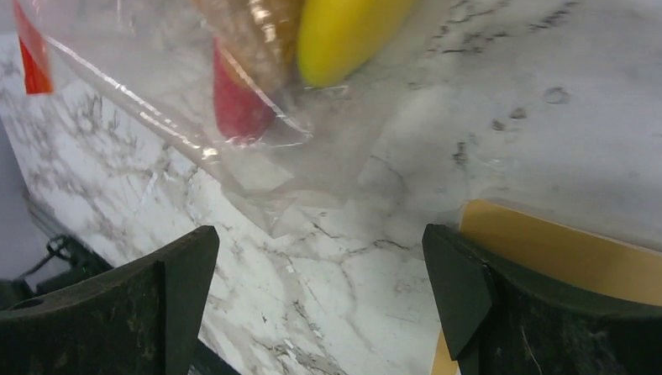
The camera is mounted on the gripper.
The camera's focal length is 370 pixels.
the spot at pixel column 457, row 214 distance to camera (centimeters):
14.2
closer one (the spot at pixel column 474, row 182, the spot at pixel column 88, row 5):
spot at pixel column 474, row 182
which farther the spot at pixel column 98, row 69 vs the spot at pixel column 403, row 309:
spot at pixel column 98, row 69
